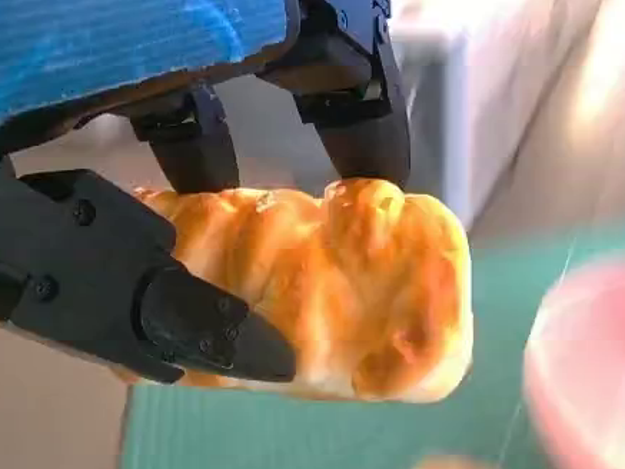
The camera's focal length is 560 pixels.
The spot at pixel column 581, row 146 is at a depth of 182cm.
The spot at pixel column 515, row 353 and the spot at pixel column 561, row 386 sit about 12cm from each other.
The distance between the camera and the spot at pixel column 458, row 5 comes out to 123cm.
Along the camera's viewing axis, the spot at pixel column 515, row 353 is 43cm out.
